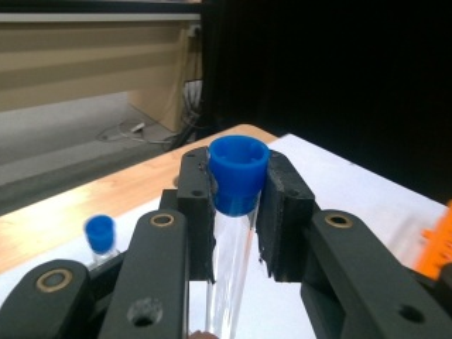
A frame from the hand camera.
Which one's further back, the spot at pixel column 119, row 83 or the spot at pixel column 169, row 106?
the spot at pixel column 169, row 106
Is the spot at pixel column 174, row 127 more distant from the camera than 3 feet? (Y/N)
Y
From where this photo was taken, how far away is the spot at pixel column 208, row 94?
approximately 4.8 feet
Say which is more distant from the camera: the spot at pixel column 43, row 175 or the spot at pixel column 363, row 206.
the spot at pixel column 43, row 175
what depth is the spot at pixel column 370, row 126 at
approximately 3.6 feet
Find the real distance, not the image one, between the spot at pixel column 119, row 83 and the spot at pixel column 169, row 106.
approximately 1.3 feet
